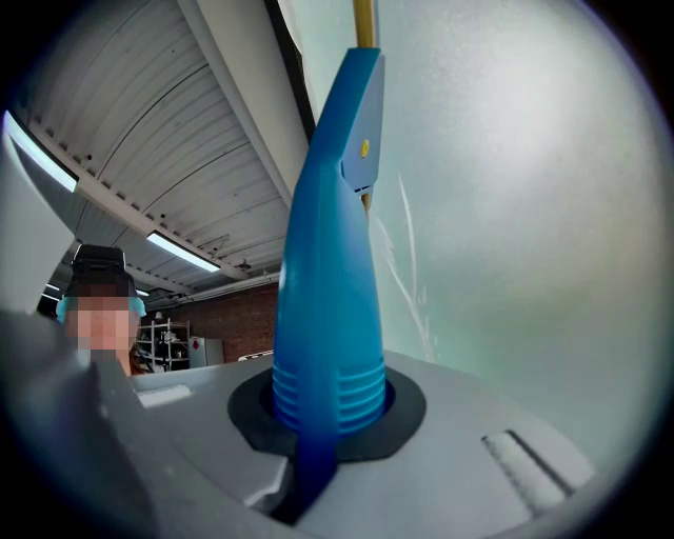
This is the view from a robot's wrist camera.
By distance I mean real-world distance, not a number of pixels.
Checking: how far is the spot at pixel (262, 318) from the spot at pixel (251, 215)?
Answer: That's roughly 2.11 m.
Depth estimate for the spot at pixel (251, 215), please.
Answer: About 1.86 m.
Checking: how far is the spot at pixel (232, 238) from the spot at pixel (210, 280)?
Answer: Estimated: 1.76 m.
Distance, the spot at pixel (260, 250) to the spot at pixel (249, 286)?
Answer: I get 0.98 m.
Which of these two is further from the camera: the spot at pixel (210, 280), the spot at pixel (260, 250)?
Answer: The spot at pixel (210, 280), I'd say.
